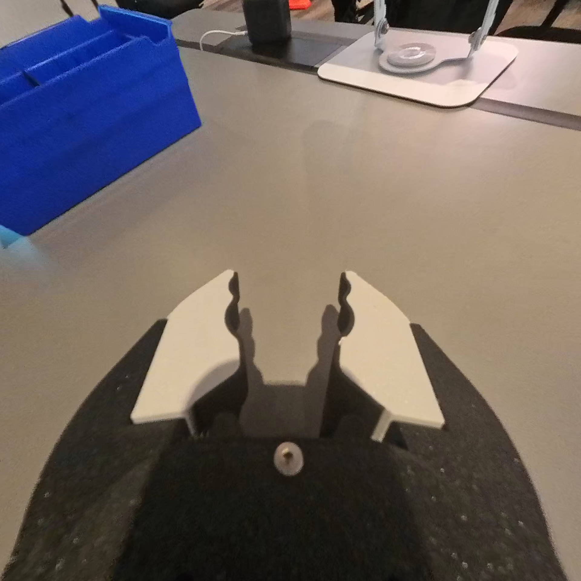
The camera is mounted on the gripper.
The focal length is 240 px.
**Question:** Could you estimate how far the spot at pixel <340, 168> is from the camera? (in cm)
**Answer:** 26.4 cm from the camera.

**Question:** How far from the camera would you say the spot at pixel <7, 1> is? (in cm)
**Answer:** Around 278.7 cm.

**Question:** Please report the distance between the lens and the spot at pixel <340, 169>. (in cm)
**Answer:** The spot at pixel <340, 169> sits about 26.3 cm away.

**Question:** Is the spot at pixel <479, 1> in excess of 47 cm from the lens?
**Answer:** yes

